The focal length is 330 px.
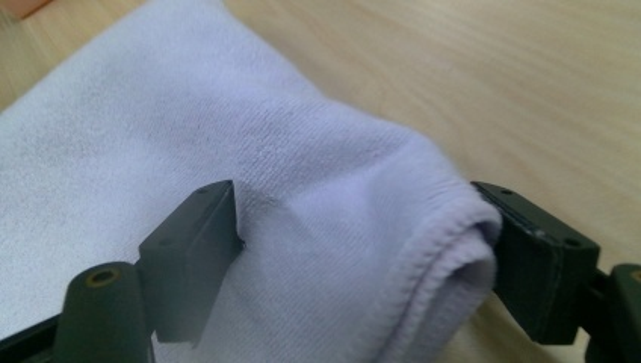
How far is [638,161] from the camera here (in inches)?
4.33

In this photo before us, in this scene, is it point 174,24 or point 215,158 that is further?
point 174,24

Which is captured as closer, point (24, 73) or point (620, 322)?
point (620, 322)

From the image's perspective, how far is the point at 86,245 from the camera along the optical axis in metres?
0.130

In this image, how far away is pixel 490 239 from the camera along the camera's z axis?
0.258ft

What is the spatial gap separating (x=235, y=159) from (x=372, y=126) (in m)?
0.048

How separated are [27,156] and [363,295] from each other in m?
0.173

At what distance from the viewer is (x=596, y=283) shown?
64 millimetres

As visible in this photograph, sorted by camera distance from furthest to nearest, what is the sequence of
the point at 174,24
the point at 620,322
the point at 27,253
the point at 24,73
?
the point at 24,73 > the point at 174,24 > the point at 27,253 > the point at 620,322

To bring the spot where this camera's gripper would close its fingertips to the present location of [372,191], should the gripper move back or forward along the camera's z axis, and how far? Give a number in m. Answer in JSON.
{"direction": "back", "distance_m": 0.019}

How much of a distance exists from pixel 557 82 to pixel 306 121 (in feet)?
0.343

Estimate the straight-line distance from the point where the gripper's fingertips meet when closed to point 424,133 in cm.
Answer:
4.7

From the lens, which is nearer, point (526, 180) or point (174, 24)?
point (526, 180)

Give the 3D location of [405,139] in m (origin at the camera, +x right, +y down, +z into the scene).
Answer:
(0.025, -0.012, 0.097)

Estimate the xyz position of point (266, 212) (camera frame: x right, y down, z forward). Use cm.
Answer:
(-1.7, 1.0, 10.6)

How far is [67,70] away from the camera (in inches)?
6.75

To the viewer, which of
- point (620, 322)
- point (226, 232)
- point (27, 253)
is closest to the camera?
point (620, 322)

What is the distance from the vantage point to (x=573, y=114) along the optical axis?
0.123 metres

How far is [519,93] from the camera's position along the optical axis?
0.132m

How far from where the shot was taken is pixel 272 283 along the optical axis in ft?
0.305

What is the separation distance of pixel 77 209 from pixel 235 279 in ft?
0.310

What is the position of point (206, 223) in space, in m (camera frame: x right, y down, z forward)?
(-0.026, 0.010, 0.076)

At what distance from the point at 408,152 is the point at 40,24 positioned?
31.3cm

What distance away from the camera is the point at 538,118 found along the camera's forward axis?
12.5 centimetres

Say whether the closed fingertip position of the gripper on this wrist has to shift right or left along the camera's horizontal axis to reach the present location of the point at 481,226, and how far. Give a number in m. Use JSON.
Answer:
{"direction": "right", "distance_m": 0.028}

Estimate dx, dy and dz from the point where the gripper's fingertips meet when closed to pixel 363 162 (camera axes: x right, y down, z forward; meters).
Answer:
(0.004, -0.012, -0.013)
